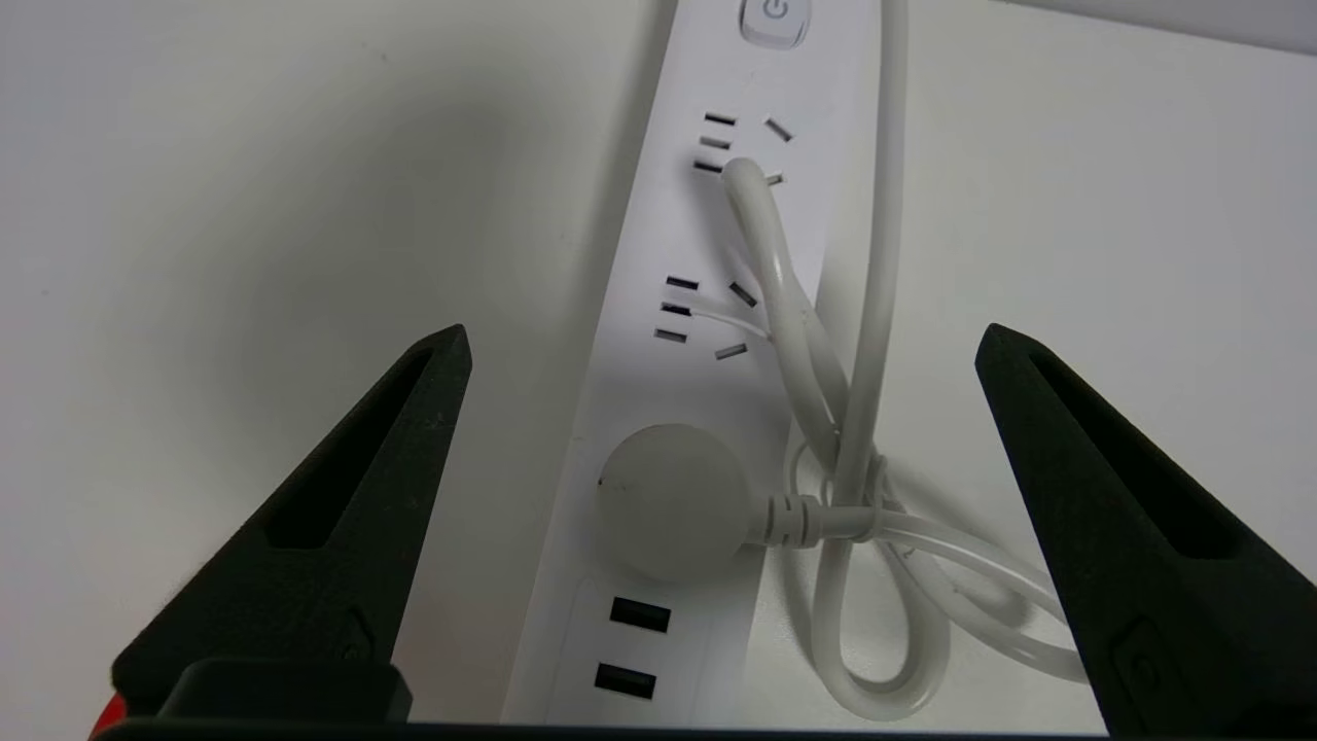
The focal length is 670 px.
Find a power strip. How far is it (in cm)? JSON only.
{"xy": [633, 639], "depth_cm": 15.2}
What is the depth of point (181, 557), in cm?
18.3
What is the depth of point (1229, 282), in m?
0.213
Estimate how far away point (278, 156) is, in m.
0.215
